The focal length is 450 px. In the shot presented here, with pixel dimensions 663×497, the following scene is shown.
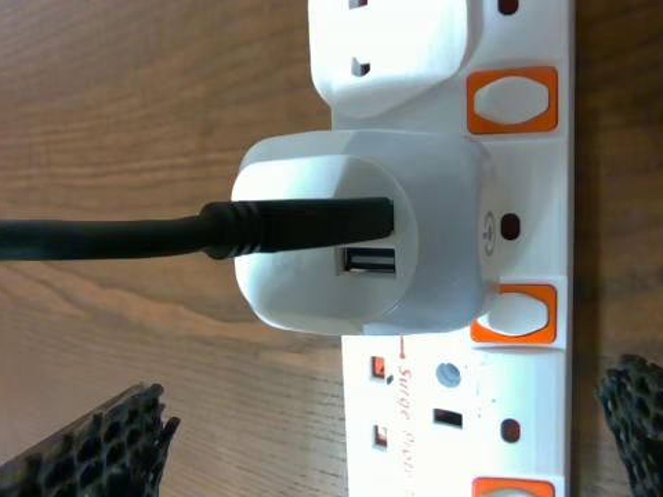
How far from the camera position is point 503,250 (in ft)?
0.36

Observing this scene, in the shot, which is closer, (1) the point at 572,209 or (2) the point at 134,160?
(1) the point at 572,209

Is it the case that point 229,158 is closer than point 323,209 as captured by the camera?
No

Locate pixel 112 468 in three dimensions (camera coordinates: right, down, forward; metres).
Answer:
(-0.040, 0.040, 0.085)

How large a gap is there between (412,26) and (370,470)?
0.13m

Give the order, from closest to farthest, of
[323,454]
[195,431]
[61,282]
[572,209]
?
1. [572,209]
2. [323,454]
3. [195,431]
4. [61,282]

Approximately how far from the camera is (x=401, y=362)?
0.426 feet

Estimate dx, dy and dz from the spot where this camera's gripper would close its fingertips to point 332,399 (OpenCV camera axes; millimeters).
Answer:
(-7, 27, 87)

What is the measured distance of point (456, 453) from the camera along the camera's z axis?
0.12 m

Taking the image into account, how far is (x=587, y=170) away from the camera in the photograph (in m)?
0.12

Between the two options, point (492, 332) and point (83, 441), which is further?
point (492, 332)

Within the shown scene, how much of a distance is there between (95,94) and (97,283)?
0.344ft

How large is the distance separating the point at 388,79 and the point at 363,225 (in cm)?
5.7

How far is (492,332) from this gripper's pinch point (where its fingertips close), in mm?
42

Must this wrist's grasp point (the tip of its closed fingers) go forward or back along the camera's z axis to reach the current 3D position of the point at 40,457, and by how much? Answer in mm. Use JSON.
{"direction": "back", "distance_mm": 25}

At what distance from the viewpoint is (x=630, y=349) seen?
4.67 inches

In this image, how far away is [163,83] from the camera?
216mm

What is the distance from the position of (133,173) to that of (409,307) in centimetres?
19.3

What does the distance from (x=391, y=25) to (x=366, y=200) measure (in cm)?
6.1

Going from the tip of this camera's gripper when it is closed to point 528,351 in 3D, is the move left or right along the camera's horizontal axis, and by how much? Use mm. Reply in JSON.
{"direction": "right", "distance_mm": 44}

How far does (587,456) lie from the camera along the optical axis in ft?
0.42

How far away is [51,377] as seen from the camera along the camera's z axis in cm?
31.4

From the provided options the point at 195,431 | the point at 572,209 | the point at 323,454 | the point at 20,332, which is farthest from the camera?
the point at 20,332

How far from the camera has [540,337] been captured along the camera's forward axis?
0.11m

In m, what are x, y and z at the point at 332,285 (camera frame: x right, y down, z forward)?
(0.000, 0.008, 0.100)

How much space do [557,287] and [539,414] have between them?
34 millimetres

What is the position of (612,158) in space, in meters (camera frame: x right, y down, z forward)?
(0.076, -0.025, 0.115)
